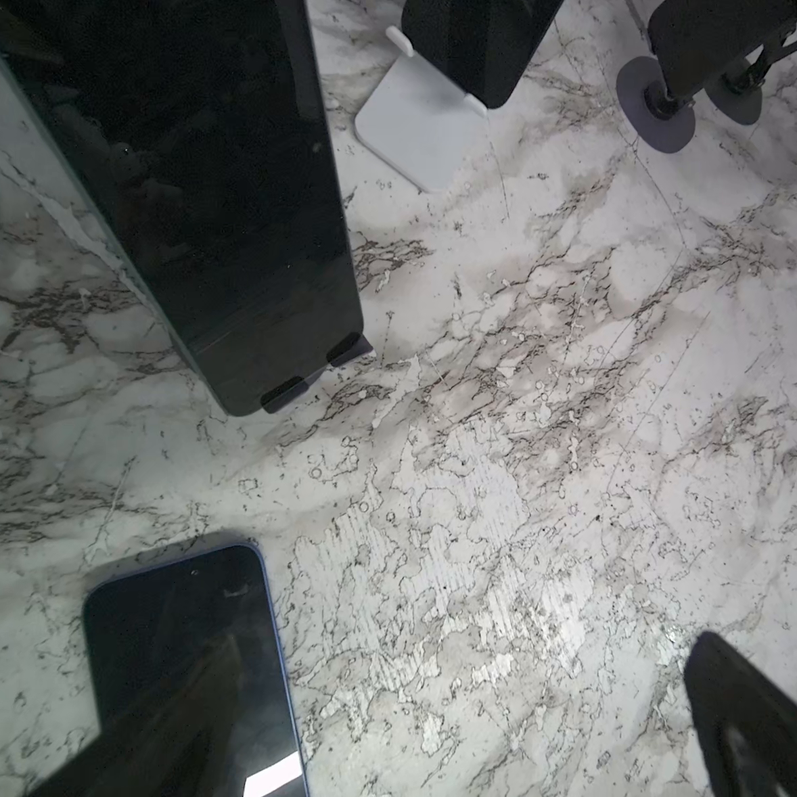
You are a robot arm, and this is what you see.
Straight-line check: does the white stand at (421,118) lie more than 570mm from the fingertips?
no

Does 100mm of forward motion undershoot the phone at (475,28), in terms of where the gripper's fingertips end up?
yes

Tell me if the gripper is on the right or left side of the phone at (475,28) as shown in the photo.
left

